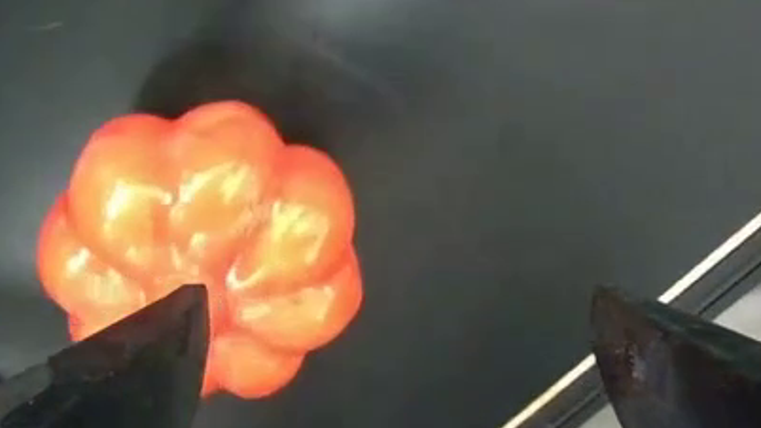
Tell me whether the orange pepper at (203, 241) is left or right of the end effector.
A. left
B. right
A
